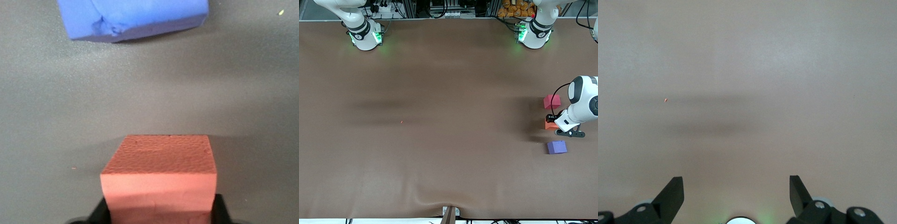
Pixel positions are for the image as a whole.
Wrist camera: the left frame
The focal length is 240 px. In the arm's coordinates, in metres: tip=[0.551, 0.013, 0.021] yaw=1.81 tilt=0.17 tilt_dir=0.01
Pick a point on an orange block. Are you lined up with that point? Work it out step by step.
Orange block: pixel (159, 185)
Spot straight below the gripper: (163, 213)
Error right in the image ≈ 0.002 m
Error up in the image ≈ 0.040 m
Image right, in the arm's axes = (cos(yaw), sin(yaw)) = (cos(1.81), sin(1.81)) = (-0.237, 0.972)
Image up, in the arm's axes = (-sin(yaw), cos(yaw)) = (-0.972, -0.237)
Move = error right × image right + error up × image up = 0.002 × (-0.237, 0.972) + 0.040 × (-0.972, -0.237) = (-0.039, -0.008) m
Goal = tip + move = (0.551, 0.013) + (-0.039, -0.008) = (0.512, 0.005) m
Distance to move = √((-0.039)² + (-0.008)²) = 0.040 m
Lined up (within 0.02 m)? 0.040 ≥ 0.02, so no
